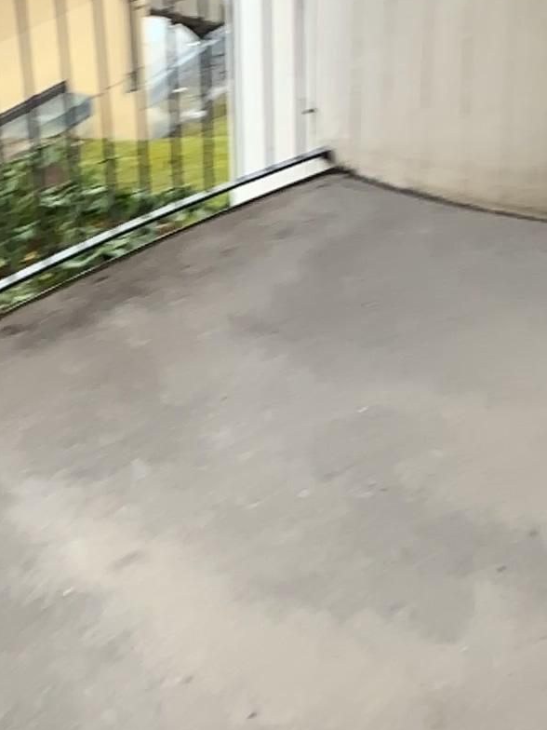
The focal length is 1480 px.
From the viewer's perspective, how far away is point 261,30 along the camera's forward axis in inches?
172

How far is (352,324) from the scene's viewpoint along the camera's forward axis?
341 centimetres

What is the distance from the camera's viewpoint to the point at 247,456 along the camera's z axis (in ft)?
9.32

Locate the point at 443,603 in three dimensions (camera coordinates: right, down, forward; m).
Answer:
(0.27, 0.38, 2.41)

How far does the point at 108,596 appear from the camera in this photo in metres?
2.42

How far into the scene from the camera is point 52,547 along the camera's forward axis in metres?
2.55

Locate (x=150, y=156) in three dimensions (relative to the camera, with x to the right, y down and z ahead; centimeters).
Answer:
(-33, -55, 391)

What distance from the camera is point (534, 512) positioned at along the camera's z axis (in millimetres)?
2675

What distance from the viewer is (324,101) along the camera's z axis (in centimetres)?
429

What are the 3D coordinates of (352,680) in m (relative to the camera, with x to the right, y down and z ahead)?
(0.12, 0.47, 2.23)

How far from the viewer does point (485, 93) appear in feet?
12.9

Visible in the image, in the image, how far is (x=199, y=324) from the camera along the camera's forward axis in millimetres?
3411
